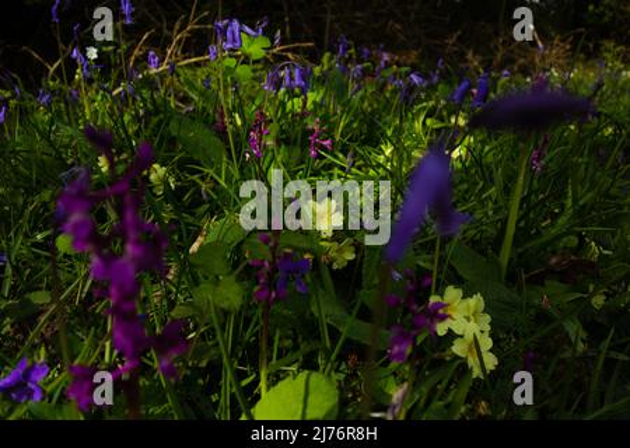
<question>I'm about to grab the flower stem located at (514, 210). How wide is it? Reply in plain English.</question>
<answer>The flower stem located at (514, 210): about 0.4 cm.</answer>
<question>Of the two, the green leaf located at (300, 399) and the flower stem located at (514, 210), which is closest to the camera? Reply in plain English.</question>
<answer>That's the green leaf.</answer>
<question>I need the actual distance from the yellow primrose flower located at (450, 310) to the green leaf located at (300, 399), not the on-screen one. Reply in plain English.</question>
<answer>Around 11.2 cm.</answer>
